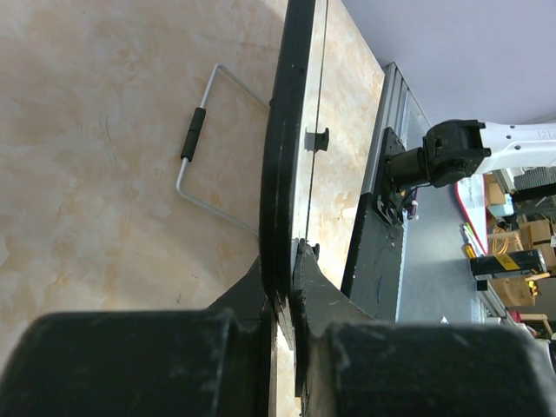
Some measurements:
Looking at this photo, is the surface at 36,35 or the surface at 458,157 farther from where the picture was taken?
the surface at 458,157
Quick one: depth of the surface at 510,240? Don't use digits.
two hundred seventy centimetres
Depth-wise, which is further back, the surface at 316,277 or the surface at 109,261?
the surface at 109,261
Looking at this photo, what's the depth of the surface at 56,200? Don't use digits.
twenty-one centimetres
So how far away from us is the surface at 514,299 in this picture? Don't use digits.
two hundred thirty-seven centimetres
